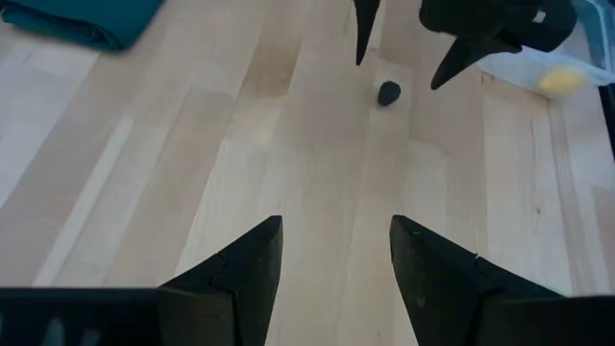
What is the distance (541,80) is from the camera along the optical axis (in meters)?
0.38

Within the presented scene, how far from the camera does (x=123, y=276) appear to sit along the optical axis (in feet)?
0.78

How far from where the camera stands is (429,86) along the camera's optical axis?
1.233ft

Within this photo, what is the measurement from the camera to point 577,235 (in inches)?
13.20

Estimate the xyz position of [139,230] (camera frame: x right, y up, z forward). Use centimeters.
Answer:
(-14.0, -4.4, 25.4)

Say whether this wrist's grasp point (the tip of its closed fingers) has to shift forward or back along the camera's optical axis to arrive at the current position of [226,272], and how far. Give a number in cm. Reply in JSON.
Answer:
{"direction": "back", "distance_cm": 4.4}

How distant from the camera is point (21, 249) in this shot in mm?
232

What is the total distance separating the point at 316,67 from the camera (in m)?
0.35

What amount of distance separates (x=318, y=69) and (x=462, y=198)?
8.28 inches

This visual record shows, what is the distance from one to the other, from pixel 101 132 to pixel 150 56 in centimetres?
9.5

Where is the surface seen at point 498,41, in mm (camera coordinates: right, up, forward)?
(147, 105, 241)

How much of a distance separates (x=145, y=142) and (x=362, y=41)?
8.50 inches

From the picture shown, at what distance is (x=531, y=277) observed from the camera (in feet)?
1.00

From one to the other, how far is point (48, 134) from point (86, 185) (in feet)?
0.20

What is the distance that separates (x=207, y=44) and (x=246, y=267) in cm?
32.9

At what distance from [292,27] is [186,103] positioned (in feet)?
0.52

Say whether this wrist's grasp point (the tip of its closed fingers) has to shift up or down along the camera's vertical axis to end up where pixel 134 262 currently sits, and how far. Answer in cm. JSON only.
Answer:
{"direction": "down", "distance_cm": 4.9}

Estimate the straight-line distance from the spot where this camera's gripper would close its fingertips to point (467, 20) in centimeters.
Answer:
16.5

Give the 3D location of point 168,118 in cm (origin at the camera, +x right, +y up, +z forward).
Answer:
(-13.5, 5.5, 29.5)

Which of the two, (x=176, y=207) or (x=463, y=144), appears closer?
(x=176, y=207)

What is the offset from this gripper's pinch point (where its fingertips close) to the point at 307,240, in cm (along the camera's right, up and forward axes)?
(-1.3, -3.8, 16.8)

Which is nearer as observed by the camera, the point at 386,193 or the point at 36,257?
the point at 36,257

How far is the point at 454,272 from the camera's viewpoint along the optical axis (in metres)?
0.07

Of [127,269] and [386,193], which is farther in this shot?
[386,193]

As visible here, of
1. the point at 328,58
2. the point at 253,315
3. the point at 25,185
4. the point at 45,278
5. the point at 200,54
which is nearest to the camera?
the point at 253,315

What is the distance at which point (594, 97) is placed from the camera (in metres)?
0.43

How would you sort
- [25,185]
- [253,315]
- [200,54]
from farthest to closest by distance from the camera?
[200,54] → [25,185] → [253,315]
